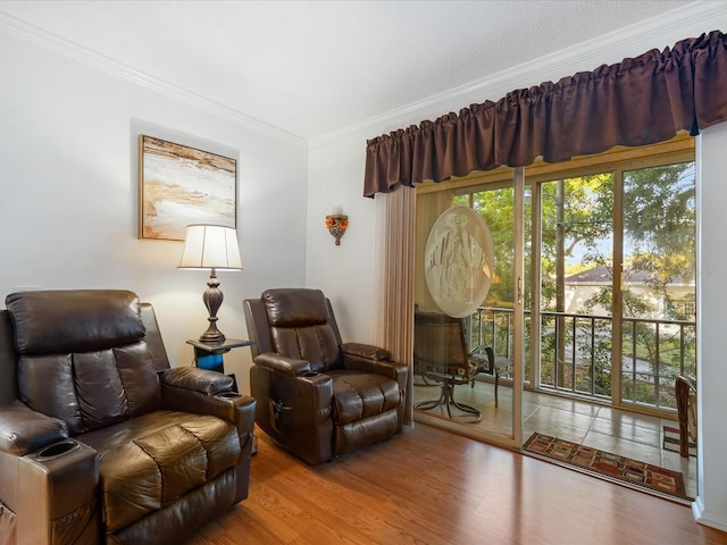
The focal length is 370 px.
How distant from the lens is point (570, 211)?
3914 millimetres

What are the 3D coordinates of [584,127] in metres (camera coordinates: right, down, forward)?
(1.30, -0.85, 2.17)

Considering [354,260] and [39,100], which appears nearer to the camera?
[39,100]

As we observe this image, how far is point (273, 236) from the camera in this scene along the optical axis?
11.8ft

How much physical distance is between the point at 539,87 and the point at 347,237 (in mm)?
1962

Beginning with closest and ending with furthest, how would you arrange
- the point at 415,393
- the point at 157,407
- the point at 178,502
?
the point at 178,502
the point at 157,407
the point at 415,393

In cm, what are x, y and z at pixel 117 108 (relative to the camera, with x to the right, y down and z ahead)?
(-170, -114, 255)

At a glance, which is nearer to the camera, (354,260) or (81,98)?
(81,98)

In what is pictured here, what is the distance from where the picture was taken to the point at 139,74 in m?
2.62

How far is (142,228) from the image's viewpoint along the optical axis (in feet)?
8.70

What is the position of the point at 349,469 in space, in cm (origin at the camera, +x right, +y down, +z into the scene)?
(-9, 123, 230)

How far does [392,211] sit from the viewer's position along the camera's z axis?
3160mm

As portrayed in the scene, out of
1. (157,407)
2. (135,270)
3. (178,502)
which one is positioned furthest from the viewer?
(135,270)

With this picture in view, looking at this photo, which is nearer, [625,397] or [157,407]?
[157,407]

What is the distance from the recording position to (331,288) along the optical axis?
3.70m

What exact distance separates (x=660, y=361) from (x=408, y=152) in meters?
3.03

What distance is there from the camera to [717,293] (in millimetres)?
1839

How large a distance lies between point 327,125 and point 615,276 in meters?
3.14

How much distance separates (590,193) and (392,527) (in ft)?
11.9

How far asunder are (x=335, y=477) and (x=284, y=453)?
1.60 feet

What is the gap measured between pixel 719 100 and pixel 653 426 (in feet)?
8.60

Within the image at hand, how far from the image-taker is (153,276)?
275cm

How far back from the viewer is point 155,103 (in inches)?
108
